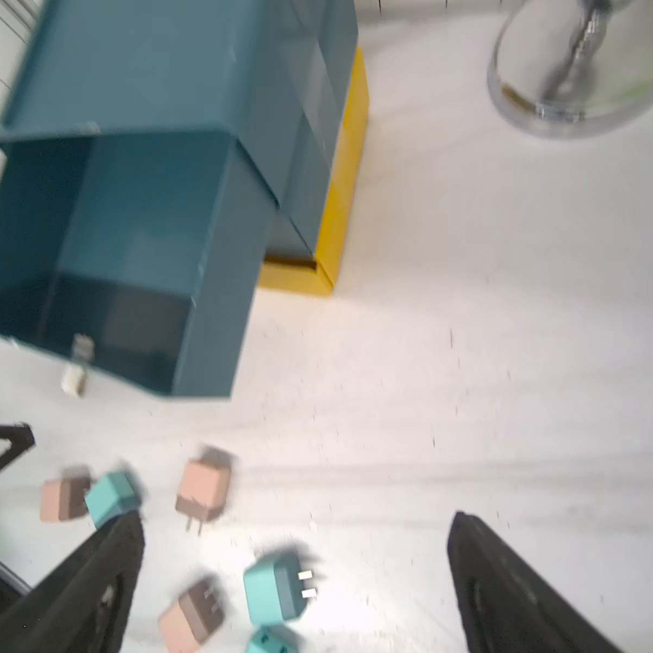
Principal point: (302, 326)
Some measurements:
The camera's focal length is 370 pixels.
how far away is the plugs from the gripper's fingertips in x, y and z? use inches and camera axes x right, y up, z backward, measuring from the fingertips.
[-3.5, -3.7, -10.0]

